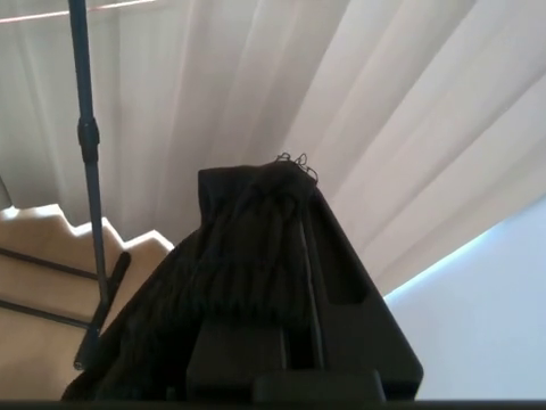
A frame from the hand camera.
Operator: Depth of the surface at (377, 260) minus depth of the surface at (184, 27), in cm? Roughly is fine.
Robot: 52 centimetres
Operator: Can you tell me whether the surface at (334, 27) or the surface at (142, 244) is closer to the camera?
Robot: The surface at (334, 27)
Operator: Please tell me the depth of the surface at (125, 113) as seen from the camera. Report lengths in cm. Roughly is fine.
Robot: 89 centimetres
